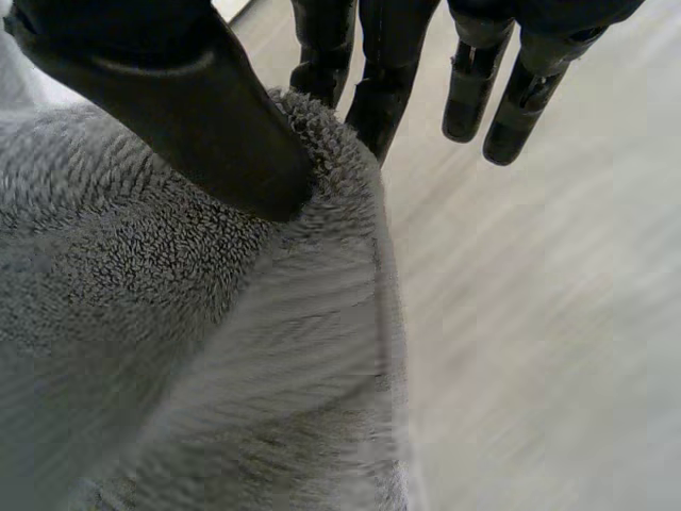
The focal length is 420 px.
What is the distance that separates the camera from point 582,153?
1.791 ft

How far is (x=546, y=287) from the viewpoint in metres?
0.52

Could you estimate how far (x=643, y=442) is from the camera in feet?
1.45

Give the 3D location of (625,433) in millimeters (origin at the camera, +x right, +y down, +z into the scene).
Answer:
(311, 196, 448)

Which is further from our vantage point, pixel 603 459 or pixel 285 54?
pixel 285 54

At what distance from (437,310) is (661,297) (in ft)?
0.82

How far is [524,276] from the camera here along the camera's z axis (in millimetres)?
531

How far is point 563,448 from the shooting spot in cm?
46.3

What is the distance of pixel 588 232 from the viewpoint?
20.38 inches

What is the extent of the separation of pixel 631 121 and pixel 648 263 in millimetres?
187

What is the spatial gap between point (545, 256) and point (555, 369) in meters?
0.14

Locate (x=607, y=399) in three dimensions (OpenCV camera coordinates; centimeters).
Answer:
(30.1, 16.5, 46.2)

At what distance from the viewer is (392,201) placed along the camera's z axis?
62.4cm

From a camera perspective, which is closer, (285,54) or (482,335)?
(482,335)

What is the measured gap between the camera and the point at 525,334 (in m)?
0.51

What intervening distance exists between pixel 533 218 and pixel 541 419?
0.811 feet

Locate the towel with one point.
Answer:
[190, 351]
